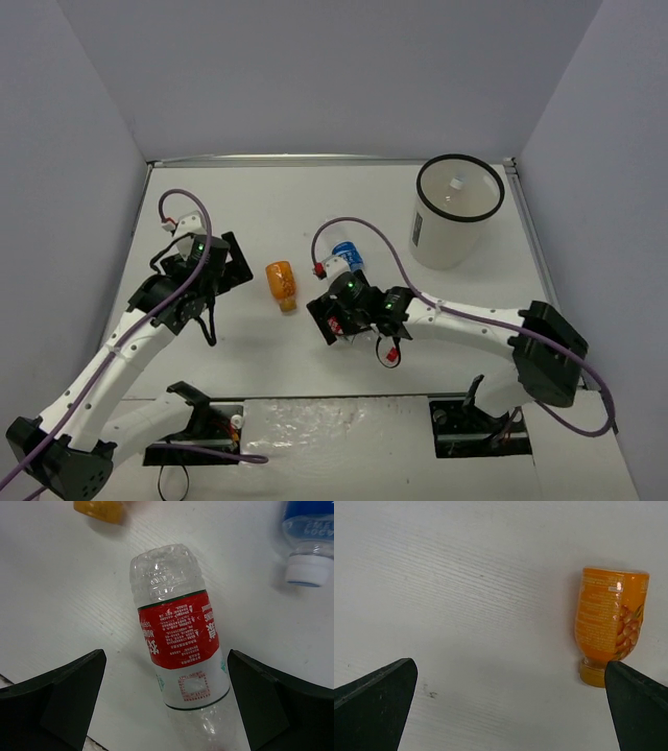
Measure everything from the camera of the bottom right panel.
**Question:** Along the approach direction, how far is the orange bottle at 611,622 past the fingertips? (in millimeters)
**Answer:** 106mm

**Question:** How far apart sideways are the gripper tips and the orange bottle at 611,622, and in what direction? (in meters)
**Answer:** 0.085m right

